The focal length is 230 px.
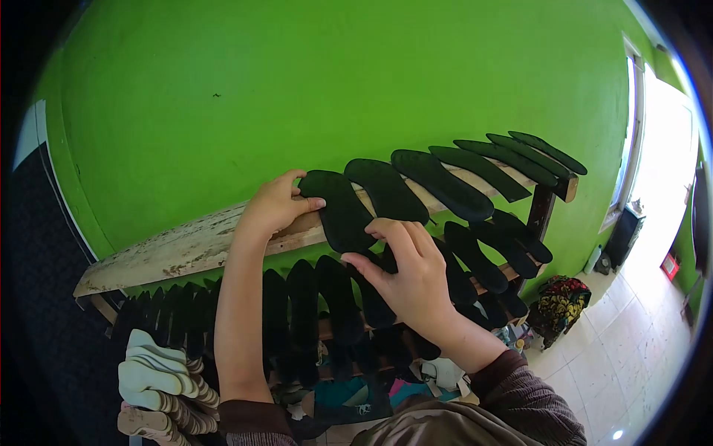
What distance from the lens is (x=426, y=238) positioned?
0.654 ft

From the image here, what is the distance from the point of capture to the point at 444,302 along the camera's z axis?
196 millimetres

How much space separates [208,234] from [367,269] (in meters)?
0.276

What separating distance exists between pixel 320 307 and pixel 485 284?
34.1 centimetres

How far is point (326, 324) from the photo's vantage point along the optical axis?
405 millimetres

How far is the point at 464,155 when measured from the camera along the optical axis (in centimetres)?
36.8

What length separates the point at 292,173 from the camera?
0.295m

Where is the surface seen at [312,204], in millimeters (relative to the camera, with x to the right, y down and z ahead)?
(-65, -21, 293)

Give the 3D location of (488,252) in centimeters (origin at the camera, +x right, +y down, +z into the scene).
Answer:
(29.4, 7.3, 47.1)

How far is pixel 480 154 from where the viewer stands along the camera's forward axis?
35.9 centimetres

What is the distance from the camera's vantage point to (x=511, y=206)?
55.1 cm

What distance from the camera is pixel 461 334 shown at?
0.719 feet

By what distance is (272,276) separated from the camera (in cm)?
53.3

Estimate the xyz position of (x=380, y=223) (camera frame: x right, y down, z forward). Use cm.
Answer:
(1.6, 0.3, 20.1)

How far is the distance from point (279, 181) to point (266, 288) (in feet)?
1.108
